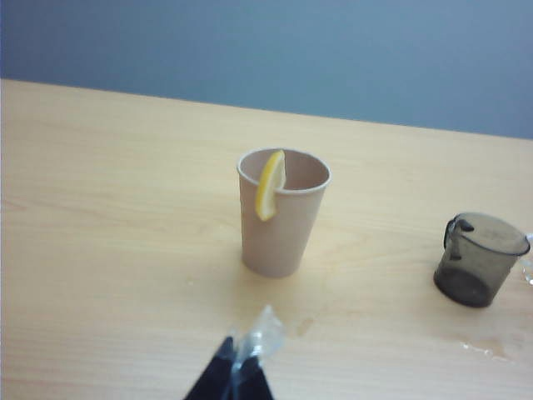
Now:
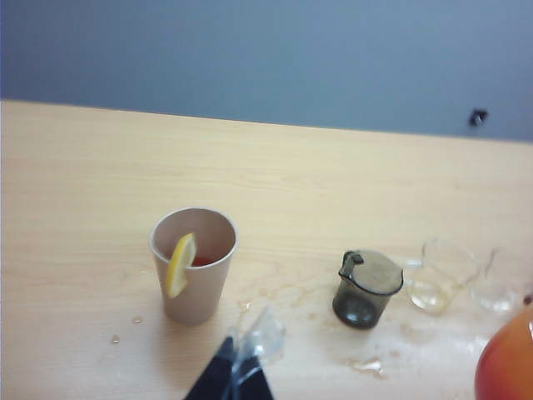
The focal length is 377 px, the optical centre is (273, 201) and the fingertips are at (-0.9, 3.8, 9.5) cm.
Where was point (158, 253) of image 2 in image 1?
[246, 175]
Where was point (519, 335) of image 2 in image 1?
out of view
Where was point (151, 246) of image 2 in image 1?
[238, 171]
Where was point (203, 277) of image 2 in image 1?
[292, 210]
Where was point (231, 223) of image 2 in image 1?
[323, 163]
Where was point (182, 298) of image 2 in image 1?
[266, 238]
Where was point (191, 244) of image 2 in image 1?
[283, 164]
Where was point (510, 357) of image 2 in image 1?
out of view
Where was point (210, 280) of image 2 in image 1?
[298, 219]
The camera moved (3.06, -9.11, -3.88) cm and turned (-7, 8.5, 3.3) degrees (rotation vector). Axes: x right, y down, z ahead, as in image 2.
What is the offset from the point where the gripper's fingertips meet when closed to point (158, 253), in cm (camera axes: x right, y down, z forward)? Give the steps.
Same point in image 1: (246, 175)
Lens distortion: small
Corrected for the turn = (246, 175) rotated by (7, -8.5, -3.3) degrees = (185, 130)
Shift in y = 130 − 253 = -123 px
Pixels from centre = 130 − 201 = -71 px
Depth = (focal length × move down − pixels from centre × move ahead) / shift = (377 × (-9.11) − (-71) × (-3.88)) / (-123) = (-3434.47 − 275.48) / (-123) = -3709.95 / (-123) = 30.2 cm
Right of the camera = (x − centre x) × depth / focal length = (158 − 273) × 30.2 / 377 = -9.2 cm
Down from the camera = (y − centre y) × depth / focal length = (253 − 201) × 30.2 / 377 = 4.2 cm
Offset = (right, down, depth) − fingertips = (-9.2, 4.2, 30.2) − (-0.9, 3.8, 9.5) = (-8.3, 0.4, 20.7) cm
Is that point where the fingertips would close? no
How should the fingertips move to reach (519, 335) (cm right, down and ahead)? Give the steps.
Same point in image 1: out of view, so can't triangulate
Depth ≈ 19.0 cm
Right of the camera = (x − centre x) × depth / focal length = (519 − 273) × 19.0 / 377 = 12.4 cm
Down from the camera = (y − centre y) × depth / focal length = (335 − 201) × 19.0 / 377 = 6.8 cm
Offset = (right, down, depth) − fingertips = (12.4, 6.8, 19.0) − (-0.9, 3.8, 9.5) = (13.3, 3.0, 9.5) cm
Is that point where the fingertips would close? no
